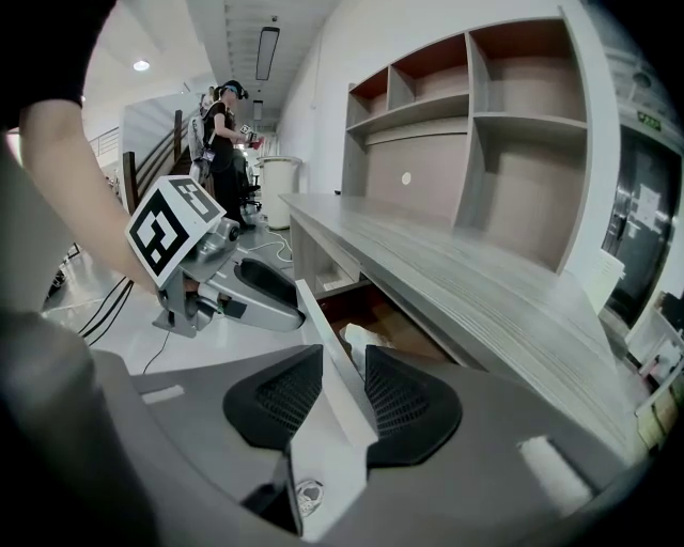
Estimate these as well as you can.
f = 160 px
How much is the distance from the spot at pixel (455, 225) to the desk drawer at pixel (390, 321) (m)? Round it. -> 0.29
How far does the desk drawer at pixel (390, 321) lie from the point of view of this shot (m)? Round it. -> 0.24
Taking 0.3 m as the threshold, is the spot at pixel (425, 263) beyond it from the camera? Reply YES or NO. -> NO.
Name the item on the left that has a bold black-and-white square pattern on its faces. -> A fiducial marker cube
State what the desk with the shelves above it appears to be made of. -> Wood or wood-look board
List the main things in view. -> Desk with shelves, open drawer, grippers, marker cube, person, stair railing, door
